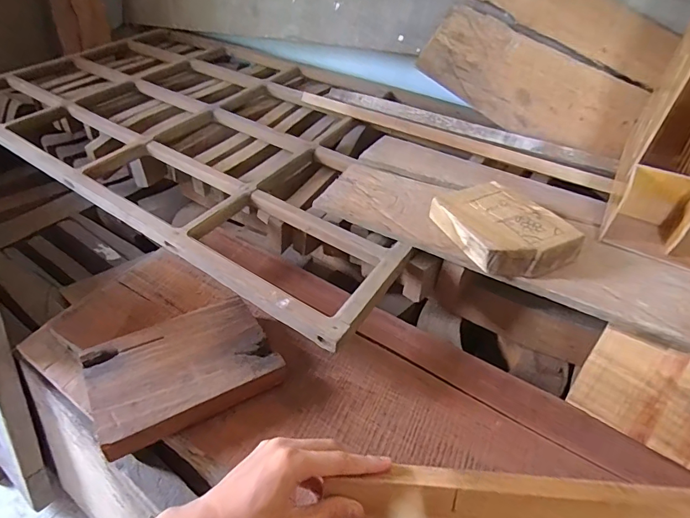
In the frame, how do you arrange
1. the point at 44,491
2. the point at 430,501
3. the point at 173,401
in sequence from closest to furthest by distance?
the point at 430,501, the point at 173,401, the point at 44,491

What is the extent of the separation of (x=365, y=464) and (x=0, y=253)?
104.5cm

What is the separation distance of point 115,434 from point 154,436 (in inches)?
1.63

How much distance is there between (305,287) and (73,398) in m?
0.366

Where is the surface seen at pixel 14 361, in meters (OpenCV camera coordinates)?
(-0.528, 0.164, 0.612)

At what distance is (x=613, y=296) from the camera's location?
56.8cm

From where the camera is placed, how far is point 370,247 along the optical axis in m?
0.639

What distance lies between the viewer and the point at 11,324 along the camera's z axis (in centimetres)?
76.5

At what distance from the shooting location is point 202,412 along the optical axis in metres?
0.476

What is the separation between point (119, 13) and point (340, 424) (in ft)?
4.933

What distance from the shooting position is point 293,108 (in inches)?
39.58

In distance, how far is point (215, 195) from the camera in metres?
0.864

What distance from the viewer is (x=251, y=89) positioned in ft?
3.216

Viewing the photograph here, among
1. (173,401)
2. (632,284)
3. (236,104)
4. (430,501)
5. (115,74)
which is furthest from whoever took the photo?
(115,74)

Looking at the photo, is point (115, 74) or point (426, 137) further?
point (115, 74)

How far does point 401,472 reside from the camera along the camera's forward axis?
36.4 centimetres

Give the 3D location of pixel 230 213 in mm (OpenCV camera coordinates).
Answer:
(-197, -76, 688)

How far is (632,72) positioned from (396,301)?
55.2 centimetres

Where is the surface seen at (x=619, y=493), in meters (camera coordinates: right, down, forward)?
(0.221, 0.192, 0.371)

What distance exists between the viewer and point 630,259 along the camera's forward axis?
0.609 meters

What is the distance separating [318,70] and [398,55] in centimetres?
21.8

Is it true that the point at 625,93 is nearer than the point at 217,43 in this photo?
Yes
